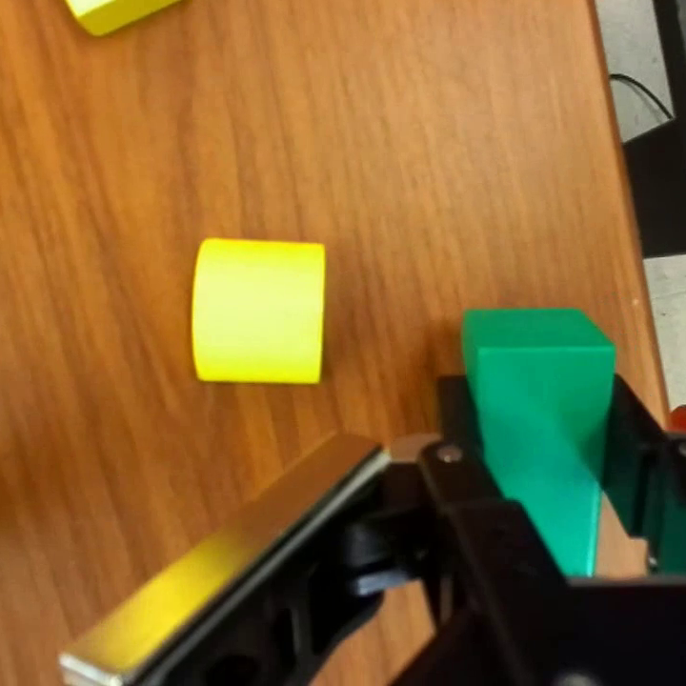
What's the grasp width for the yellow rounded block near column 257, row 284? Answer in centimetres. 3.2cm.
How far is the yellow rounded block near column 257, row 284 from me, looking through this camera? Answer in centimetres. 17.4cm.
